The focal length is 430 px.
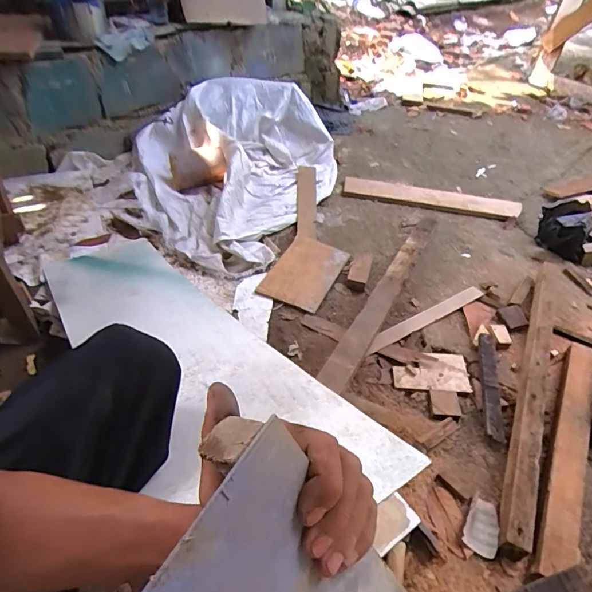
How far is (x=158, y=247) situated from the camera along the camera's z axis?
122.5 cm

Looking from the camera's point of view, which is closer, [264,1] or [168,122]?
[168,122]

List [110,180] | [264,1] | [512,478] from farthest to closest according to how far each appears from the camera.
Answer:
[264,1]
[110,180]
[512,478]

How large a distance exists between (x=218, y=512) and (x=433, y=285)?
1124 millimetres

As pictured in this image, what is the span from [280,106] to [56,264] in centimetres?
98.7

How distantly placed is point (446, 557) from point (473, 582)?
0.050 metres

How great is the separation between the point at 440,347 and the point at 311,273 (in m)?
0.391

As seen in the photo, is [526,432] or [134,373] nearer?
[134,373]

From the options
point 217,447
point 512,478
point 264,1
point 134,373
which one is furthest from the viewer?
point 264,1

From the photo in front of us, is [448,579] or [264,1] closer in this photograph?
[448,579]

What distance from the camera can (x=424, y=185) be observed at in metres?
1.656

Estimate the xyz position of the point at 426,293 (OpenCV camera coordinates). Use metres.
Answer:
(0.365, -0.006, 1.200)

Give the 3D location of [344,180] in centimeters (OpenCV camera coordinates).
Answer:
(18.2, -43.1, 159.3)

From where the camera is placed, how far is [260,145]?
5.171ft

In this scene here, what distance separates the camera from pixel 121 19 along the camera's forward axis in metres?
1.343

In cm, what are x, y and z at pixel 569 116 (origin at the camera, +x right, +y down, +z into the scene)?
(149.4, -98.1, 234.1)

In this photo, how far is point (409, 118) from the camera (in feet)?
7.007

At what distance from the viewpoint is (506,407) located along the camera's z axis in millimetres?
960

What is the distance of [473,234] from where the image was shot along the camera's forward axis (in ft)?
4.686

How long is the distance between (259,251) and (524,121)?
1.873 metres

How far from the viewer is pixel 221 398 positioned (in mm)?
231

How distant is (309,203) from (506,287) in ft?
2.175

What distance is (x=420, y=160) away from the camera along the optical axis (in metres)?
1.731
